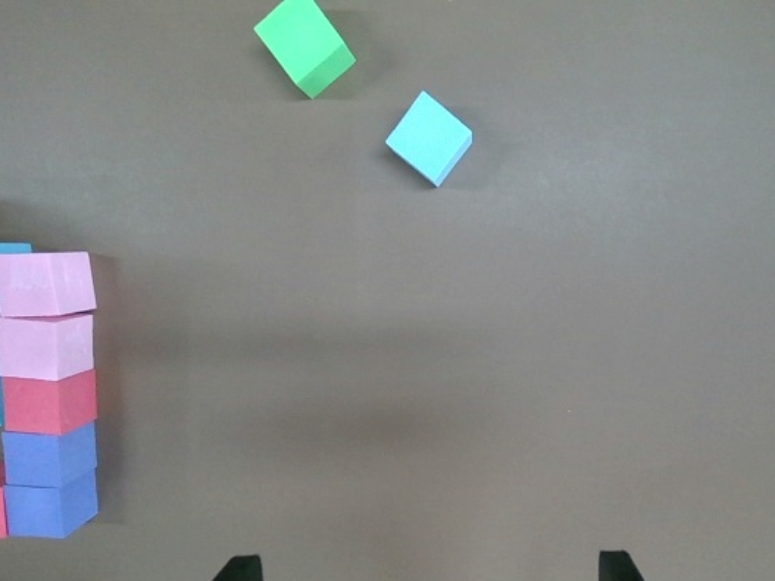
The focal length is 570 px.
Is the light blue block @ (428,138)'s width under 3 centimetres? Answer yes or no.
No

